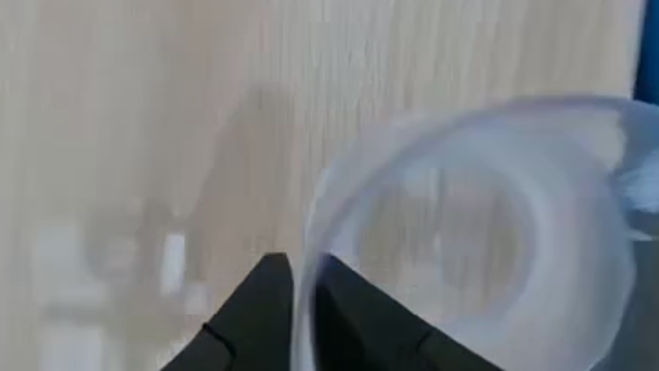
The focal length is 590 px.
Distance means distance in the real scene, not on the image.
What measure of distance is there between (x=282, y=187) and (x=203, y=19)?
0.160 feet

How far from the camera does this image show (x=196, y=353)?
0.218 feet

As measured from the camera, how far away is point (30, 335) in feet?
0.501

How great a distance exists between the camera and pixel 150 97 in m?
0.152

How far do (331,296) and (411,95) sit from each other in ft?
0.279

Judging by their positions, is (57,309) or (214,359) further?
(57,309)

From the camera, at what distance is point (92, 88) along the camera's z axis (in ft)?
0.490

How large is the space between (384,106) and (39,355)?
0.116 metres

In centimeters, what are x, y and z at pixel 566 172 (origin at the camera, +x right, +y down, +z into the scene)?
(6.3, -0.3, 16.8)

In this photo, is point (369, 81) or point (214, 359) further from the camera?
point (369, 81)

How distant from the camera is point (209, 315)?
0.159m

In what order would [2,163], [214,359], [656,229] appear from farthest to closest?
[656,229], [2,163], [214,359]

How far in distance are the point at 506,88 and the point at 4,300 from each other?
14.6 cm

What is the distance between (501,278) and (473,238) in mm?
14

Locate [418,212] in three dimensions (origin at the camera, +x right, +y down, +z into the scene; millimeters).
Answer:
(23, 7, 159)

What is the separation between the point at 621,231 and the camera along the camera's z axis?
177 millimetres

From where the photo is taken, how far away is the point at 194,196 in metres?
0.155

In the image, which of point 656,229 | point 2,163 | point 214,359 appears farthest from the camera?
point 656,229

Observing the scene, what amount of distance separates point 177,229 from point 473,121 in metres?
0.083

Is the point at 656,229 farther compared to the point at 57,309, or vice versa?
the point at 656,229

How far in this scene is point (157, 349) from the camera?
6.21 inches

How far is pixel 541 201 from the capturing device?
0.165 m

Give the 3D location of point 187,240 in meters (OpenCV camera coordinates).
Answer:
(-0.039, 0.015, 0.156)
